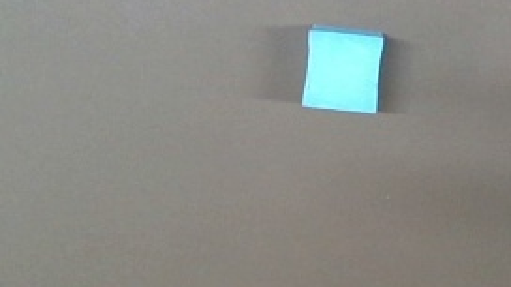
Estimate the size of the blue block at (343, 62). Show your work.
Actual size ≈ 6.4 cm
Edge pixels: (339, 110), (347, 30)
Size in pixels = √((347 − 339)² + (110 − 30)²) = 80 px
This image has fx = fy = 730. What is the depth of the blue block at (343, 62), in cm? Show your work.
Distance from the camera = focal length × actual size ÷ size in pixels = 730 × 6.4 ÷ 80 = 58.4 cm
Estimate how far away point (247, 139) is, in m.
0.649
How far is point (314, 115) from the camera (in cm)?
64.9
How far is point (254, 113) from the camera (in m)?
0.646
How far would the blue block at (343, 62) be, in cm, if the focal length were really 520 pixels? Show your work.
Distance from the camera = focal length × actual size ÷ size in pixels = 520 × 6.4 ÷ 80 = 41.6 cm
